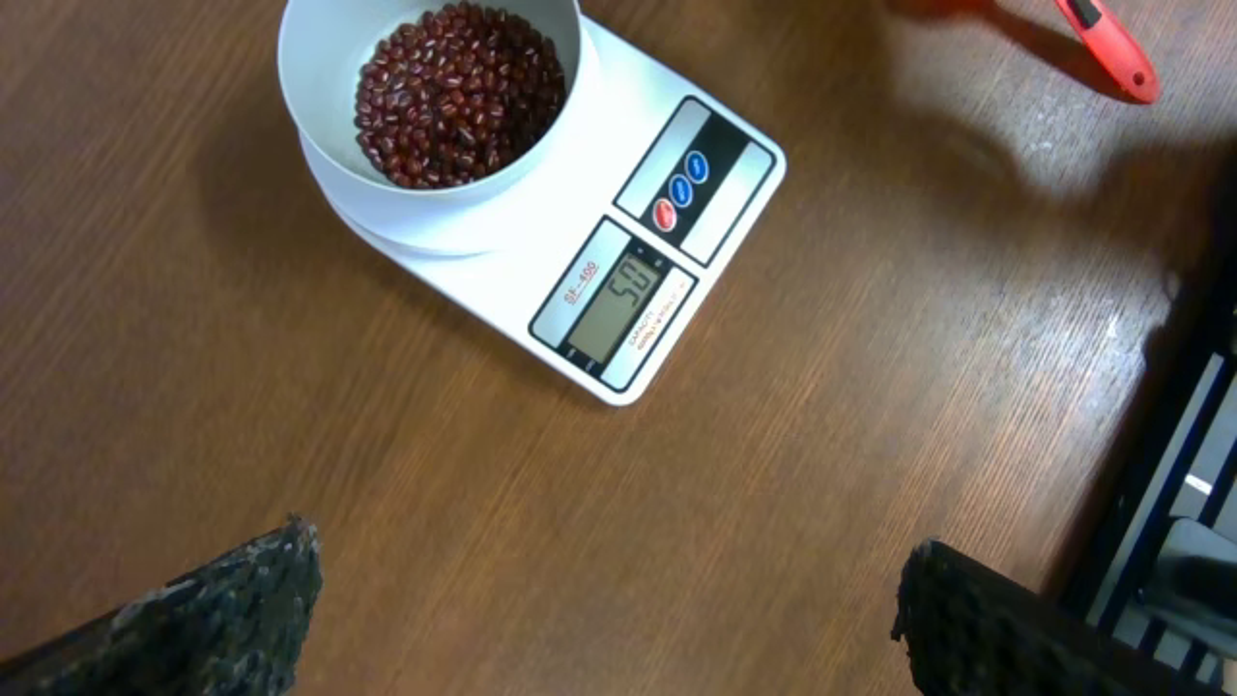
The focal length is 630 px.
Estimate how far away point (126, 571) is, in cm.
30.5
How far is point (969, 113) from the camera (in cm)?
33.0
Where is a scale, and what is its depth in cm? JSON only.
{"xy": [638, 203], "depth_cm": 30.3}
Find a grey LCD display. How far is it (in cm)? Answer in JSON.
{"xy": [594, 337], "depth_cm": 29.8}
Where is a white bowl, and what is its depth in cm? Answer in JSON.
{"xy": [333, 29], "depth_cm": 27.0}
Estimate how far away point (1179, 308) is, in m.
0.319
